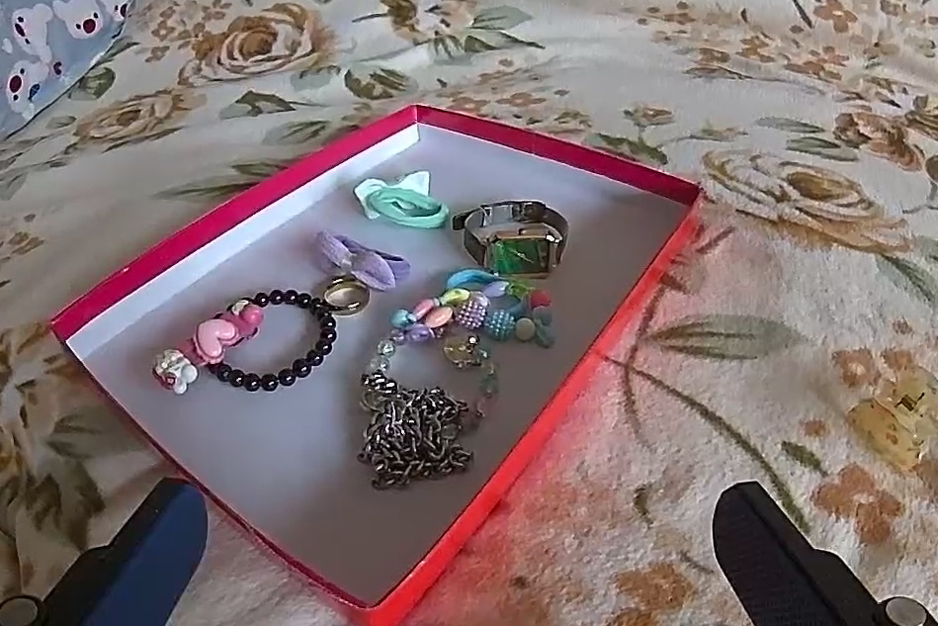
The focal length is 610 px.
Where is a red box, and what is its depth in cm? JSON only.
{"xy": [430, 355], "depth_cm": 26.6}
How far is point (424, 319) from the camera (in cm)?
27.3
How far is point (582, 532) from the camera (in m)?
0.19
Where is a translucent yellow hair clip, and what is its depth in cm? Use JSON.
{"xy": [892, 414], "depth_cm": 19.9}
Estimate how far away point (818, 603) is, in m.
0.07
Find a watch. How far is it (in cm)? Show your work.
Position in the image: (517, 238)
Opposite edges: (461, 238), (566, 238)
Apparent span = 566 - 461 = 105 px
Actual span ≈ 5.4 cm
Distance = focal length · actual span / apparent span = 610 · 5.4 / 105 = 31.4 cm
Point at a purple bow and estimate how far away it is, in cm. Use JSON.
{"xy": [360, 257], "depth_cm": 30.2}
